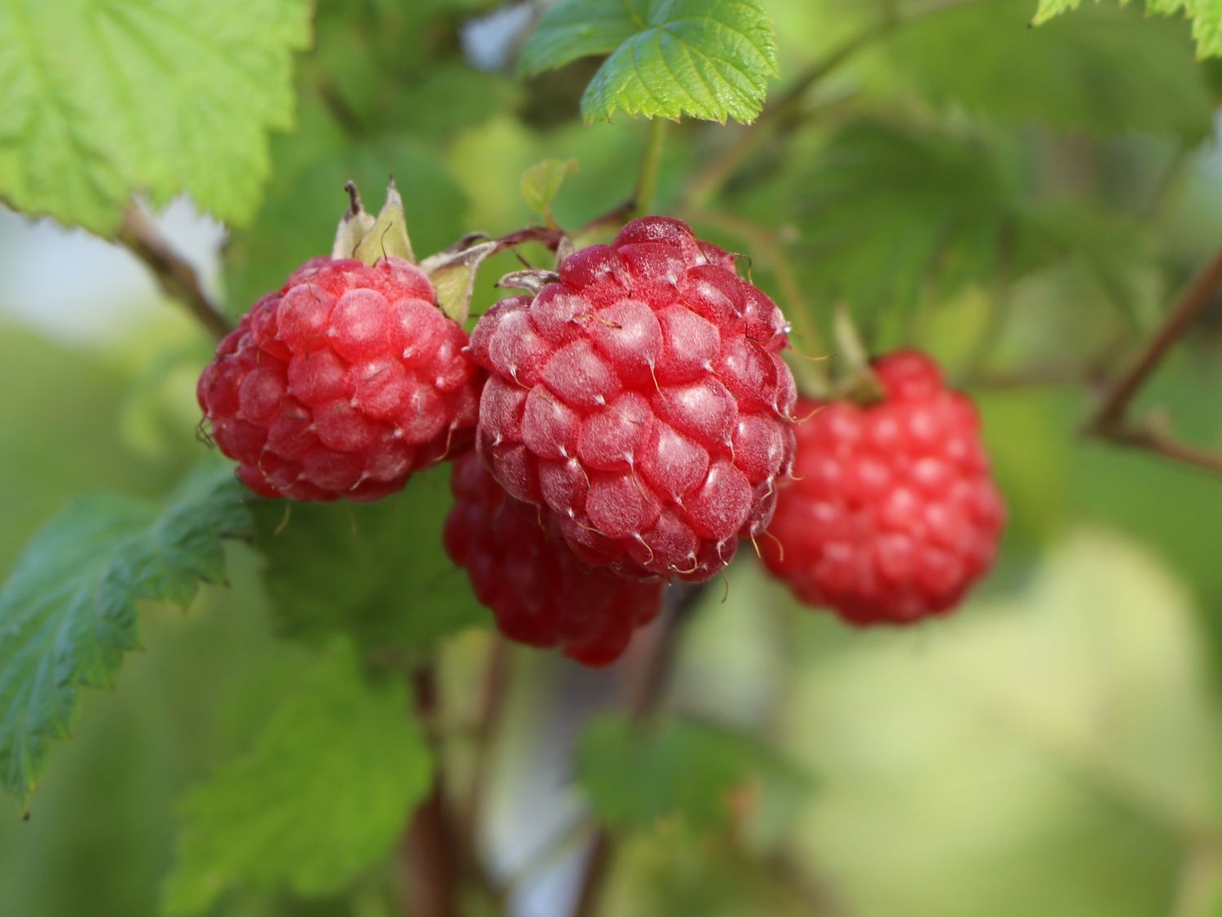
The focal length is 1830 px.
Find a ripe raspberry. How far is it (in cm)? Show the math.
Position in the image: (642, 403)
Edge pixels: (600, 246), (688, 579)
Size in pixels = sqrt((688 - 600)^2 + (579 - 246)^2) = 344 px
True size ≈ 2.0 cm
Depth = focal length * true size / size in pixels = 1830 * 2.0 / 344 = 10.6 cm
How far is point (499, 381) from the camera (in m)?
0.107
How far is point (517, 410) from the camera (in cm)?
10.6
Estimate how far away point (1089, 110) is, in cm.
15.3
